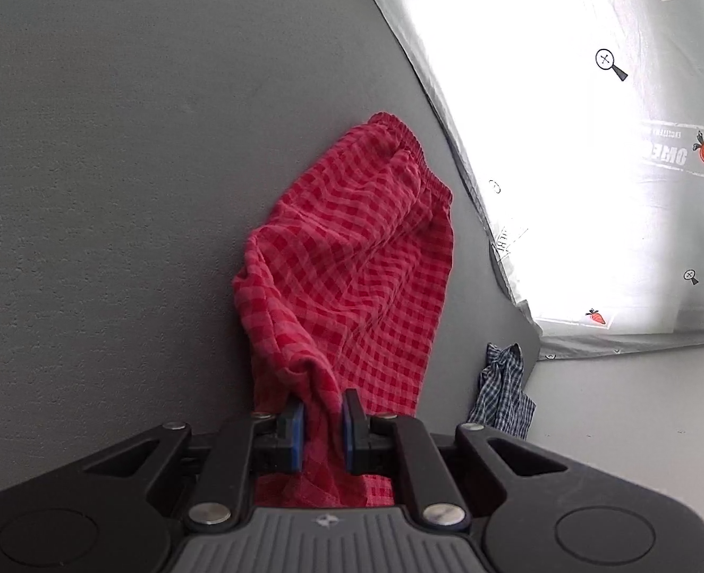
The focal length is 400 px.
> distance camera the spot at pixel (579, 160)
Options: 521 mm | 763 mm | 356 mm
521 mm
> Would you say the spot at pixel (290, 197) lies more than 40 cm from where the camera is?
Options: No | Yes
No
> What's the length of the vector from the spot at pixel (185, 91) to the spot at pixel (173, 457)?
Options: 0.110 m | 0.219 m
0.219 m
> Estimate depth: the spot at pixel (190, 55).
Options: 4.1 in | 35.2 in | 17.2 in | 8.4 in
8.4 in
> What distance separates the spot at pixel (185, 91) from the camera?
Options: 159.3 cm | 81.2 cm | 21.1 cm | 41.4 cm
21.1 cm
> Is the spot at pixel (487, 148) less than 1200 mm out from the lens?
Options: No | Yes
Yes
